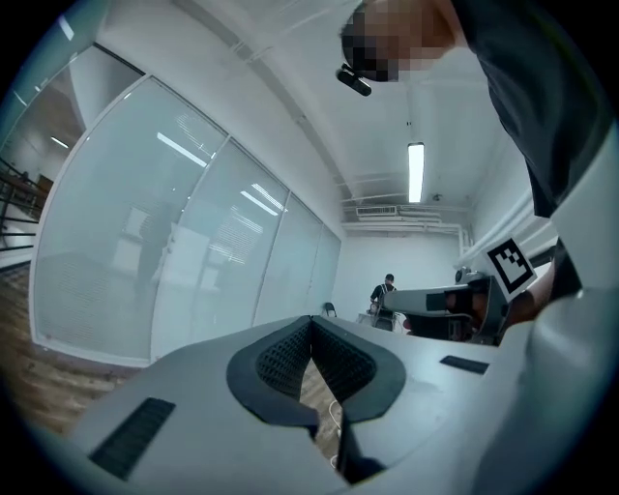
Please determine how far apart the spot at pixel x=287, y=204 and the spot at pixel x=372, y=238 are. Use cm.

That's roughly 249.7 centimeters.

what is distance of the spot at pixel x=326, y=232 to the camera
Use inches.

118.9 inches or so.

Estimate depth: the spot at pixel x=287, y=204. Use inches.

79.5 inches.

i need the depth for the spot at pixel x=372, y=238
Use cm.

Approximately 354.7 centimeters.

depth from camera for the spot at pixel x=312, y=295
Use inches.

Looks like 107.1 inches.

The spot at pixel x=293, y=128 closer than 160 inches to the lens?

Yes

